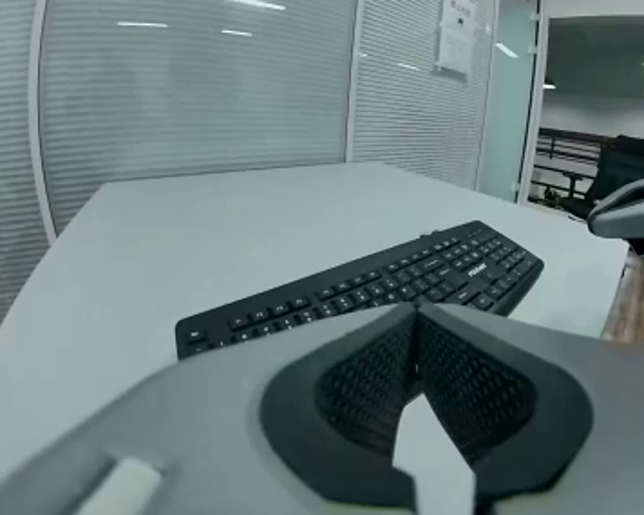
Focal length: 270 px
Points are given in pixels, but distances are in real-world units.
> Please determine how far apart the point at (x=317, y=295) and the point at (x=634, y=306) are. Tell me briefly.
That's roughly 229.3 cm.
> Tell me the distance between the camera and the point at (x=317, y=295). Tell me briefly.
Around 27.7 cm.
> Guess how far the point at (x=516, y=347) is from the lens. Tell me briefly.
The depth is 6.9 cm.
> I wonder if the point at (x=634, y=219) is further away from the camera than the point at (x=453, y=329).
yep
